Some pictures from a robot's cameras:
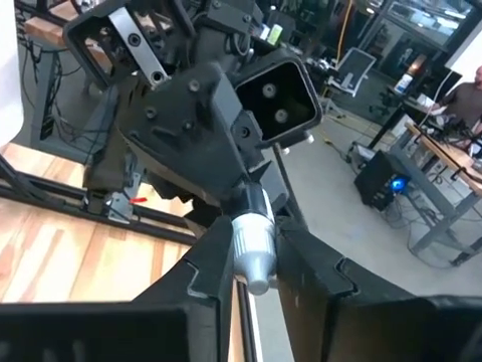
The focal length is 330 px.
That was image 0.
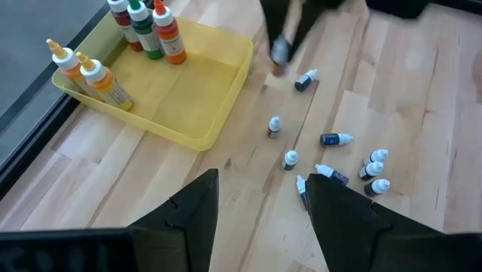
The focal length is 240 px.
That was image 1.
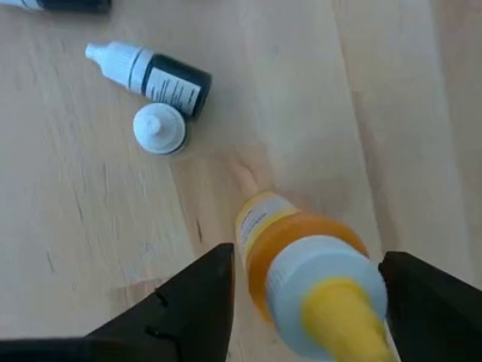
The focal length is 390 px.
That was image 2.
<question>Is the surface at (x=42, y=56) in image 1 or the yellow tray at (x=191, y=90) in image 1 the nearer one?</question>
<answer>the yellow tray at (x=191, y=90) in image 1</answer>
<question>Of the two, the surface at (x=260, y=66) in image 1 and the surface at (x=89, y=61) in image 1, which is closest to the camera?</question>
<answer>the surface at (x=89, y=61) in image 1</answer>
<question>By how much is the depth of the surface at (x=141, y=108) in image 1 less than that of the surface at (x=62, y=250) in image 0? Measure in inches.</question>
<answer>9 inches</answer>
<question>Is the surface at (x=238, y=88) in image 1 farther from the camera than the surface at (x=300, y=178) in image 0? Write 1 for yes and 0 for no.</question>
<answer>0</answer>
